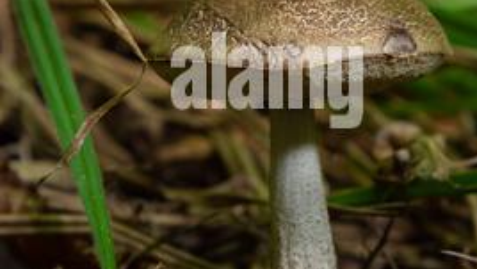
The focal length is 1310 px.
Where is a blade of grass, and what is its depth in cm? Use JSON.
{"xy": [61, 97], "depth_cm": 30.2}
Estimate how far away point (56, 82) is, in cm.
30.7
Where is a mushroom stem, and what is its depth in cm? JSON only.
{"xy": [299, 268], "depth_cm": 29.4}
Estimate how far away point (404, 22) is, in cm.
26.6
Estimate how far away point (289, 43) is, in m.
0.256
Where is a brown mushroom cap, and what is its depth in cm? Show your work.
Location: (314, 16)
Opposite edges: (178, 16), (442, 31)
Span in pixels = sqrt((442 - 178)^2 + (31 - 16)^2) = 264 px
Physical span: about 5.3 cm
Distance = focal length * physical span / span in pixels = 1310 * 5.3 / 264 = 26.3 cm
